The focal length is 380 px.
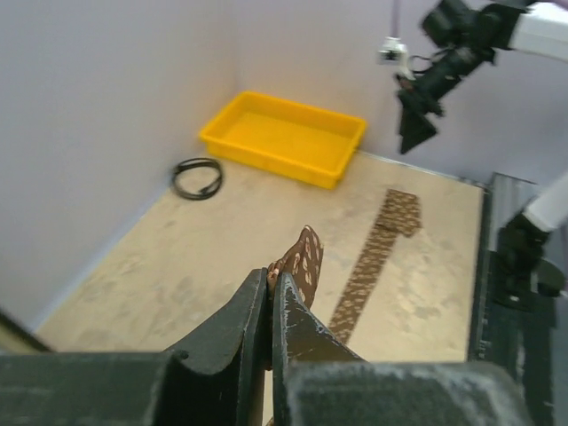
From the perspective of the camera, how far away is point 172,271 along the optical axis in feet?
2.485

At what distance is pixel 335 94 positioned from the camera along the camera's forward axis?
1.001m

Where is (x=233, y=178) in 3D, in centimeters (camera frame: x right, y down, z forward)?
(-12.2, -8.3, 94.1)

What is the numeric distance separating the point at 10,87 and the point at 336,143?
0.728 metres

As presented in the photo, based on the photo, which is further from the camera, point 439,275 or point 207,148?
point 207,148

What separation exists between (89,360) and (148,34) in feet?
2.702

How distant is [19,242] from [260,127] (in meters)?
0.661

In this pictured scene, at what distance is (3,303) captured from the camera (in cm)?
61.8

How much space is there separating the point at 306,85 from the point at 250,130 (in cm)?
19.6

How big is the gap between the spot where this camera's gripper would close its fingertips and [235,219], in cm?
71.2

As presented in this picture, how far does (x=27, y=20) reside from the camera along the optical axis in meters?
0.529

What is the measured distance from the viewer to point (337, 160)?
3.258 ft

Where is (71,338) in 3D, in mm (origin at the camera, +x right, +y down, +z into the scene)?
(-366, 216, 661)

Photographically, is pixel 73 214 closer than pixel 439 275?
Yes

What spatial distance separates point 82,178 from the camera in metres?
0.694

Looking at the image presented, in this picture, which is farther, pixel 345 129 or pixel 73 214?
pixel 345 129

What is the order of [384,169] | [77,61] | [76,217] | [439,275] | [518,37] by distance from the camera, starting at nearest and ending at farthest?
[518,37]
[77,61]
[76,217]
[439,275]
[384,169]

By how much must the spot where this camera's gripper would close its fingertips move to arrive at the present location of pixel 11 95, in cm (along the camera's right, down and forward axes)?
(-37.7, -18.9, 39.0)

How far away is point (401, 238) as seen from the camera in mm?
819

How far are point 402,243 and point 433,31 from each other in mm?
409

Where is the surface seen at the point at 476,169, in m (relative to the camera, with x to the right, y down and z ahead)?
(0.497, -0.111, 0.976)

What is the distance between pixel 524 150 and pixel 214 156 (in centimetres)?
75.9

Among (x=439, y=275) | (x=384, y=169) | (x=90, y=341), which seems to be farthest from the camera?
(x=384, y=169)

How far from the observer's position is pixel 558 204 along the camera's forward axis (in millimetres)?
600

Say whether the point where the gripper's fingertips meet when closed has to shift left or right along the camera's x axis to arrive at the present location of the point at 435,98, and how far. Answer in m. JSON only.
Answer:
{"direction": "right", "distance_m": 0.262}

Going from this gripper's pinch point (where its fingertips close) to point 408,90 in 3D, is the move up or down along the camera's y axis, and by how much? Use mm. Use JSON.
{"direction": "up", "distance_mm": 225}

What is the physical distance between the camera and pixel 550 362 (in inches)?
24.70
